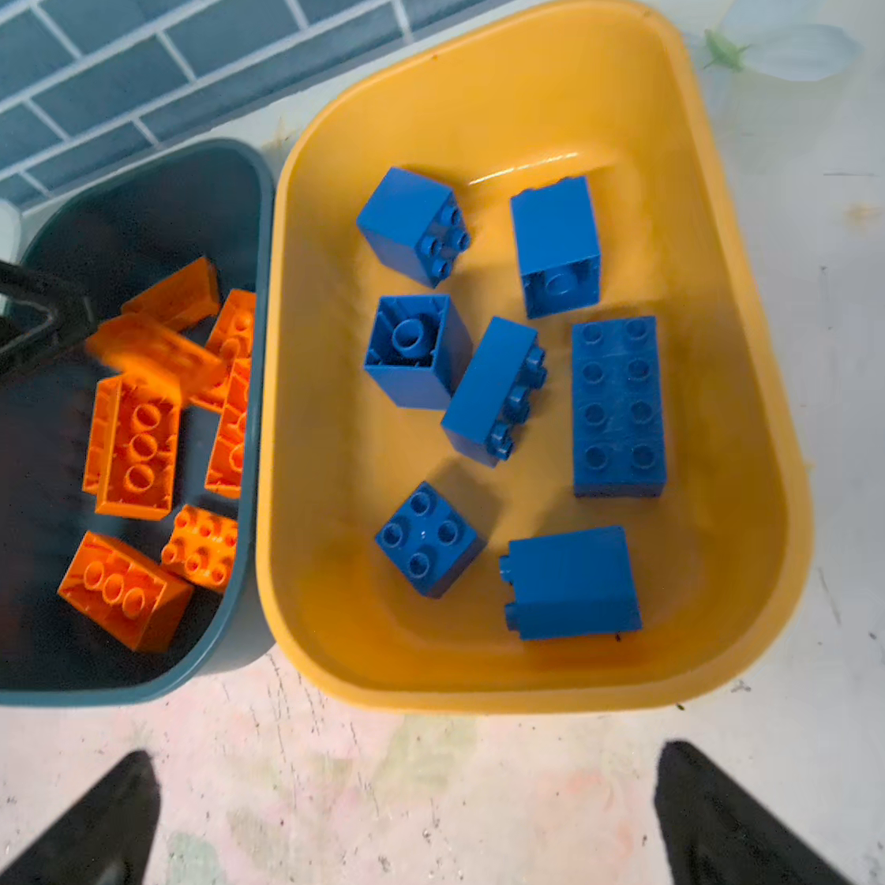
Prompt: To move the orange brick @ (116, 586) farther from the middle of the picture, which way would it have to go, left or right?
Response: left

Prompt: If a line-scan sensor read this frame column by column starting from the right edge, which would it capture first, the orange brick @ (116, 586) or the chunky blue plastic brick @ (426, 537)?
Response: the chunky blue plastic brick

